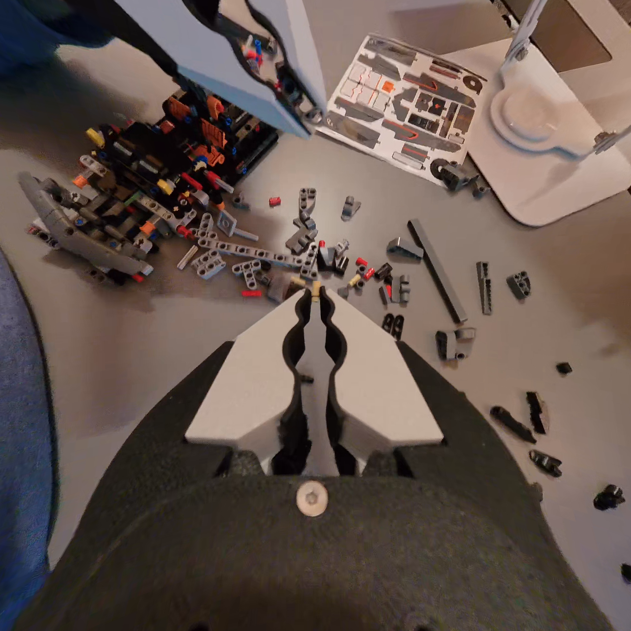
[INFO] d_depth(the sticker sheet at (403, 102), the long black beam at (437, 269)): 0.050 m
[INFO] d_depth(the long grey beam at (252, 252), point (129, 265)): 0.038 m
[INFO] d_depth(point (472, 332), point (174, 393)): 0.145 m
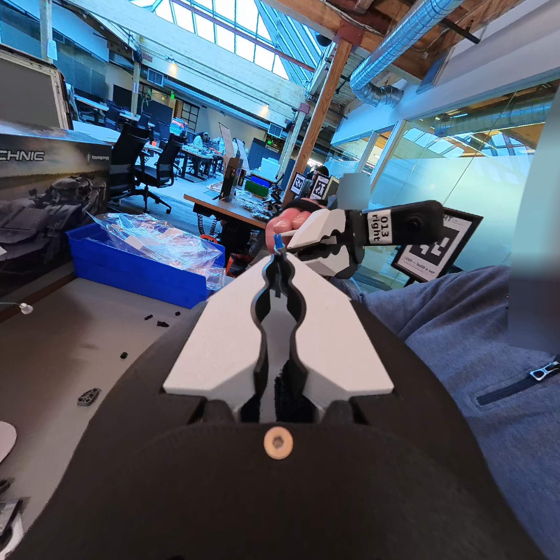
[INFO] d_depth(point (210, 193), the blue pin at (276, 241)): 1.797 m
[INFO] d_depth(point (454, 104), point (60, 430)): 2.328 m
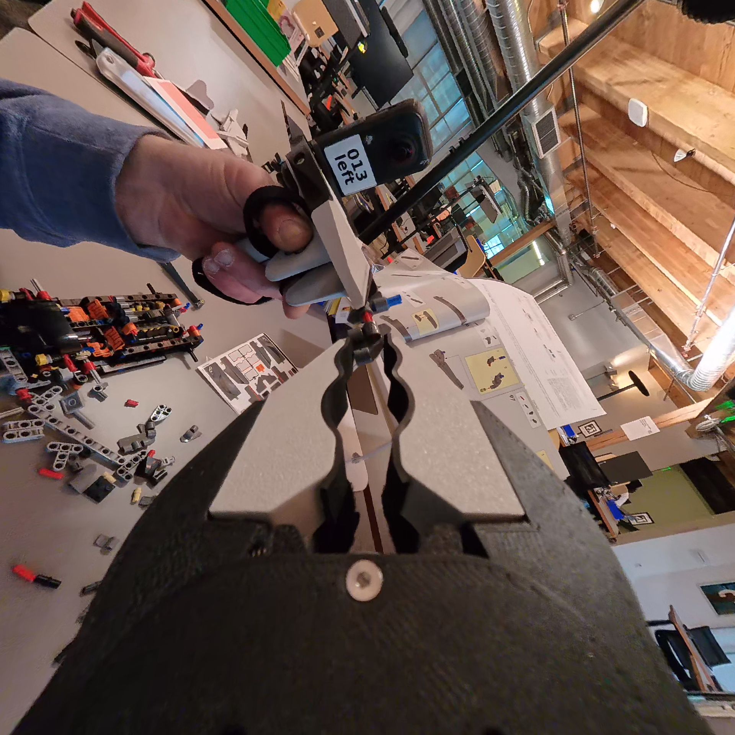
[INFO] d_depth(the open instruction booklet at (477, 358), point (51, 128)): 0.266 m
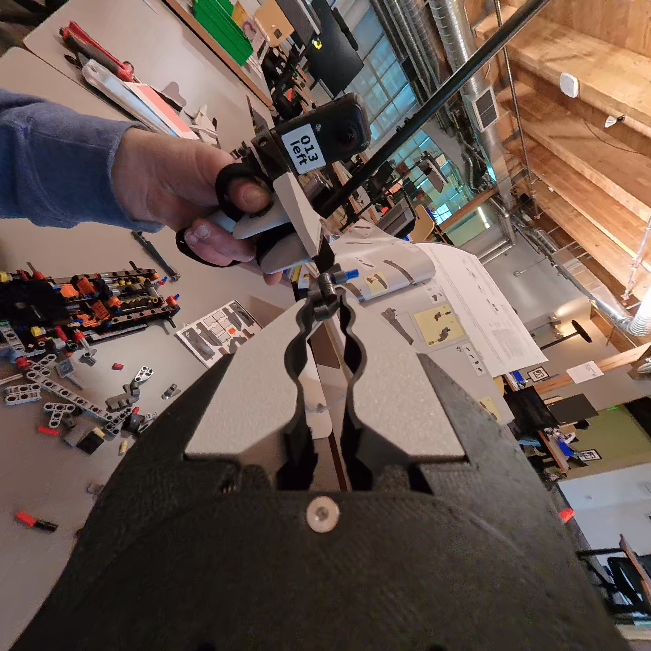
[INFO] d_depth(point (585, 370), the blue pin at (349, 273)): 4.814 m
